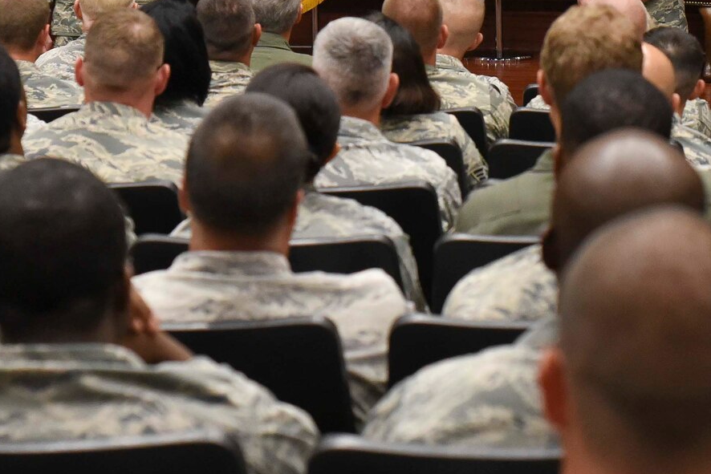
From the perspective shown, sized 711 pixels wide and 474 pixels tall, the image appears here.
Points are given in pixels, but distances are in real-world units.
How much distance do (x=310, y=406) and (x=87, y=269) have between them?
0.75 metres

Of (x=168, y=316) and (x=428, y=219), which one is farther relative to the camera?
(x=428, y=219)

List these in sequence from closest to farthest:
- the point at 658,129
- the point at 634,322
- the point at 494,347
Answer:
the point at 634,322 < the point at 494,347 < the point at 658,129

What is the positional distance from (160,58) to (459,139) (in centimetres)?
145

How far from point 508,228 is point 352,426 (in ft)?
6.55

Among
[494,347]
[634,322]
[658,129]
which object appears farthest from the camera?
[658,129]

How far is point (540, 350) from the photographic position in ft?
14.9

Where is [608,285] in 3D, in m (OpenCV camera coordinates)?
(0.19, 0.04, 2.93)

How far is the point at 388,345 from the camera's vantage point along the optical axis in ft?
17.7

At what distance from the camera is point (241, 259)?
18.3 ft

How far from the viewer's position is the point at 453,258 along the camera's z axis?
6711 millimetres

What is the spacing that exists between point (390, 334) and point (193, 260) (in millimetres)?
432

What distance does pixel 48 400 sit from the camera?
4.24 m

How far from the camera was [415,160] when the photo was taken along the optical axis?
854 centimetres

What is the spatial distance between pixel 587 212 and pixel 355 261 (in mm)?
2242

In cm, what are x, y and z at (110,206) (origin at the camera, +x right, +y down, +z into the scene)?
(-29, -4, 460)

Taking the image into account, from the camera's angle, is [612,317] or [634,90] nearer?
[612,317]

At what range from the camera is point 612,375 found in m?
2.91

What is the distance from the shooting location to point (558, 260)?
4.64 metres

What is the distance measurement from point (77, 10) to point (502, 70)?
771 centimetres

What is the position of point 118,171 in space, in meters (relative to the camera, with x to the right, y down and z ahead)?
(-0.51, -0.14, 8.44)

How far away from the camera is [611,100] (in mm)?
6130

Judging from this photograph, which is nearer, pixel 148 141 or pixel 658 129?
pixel 658 129
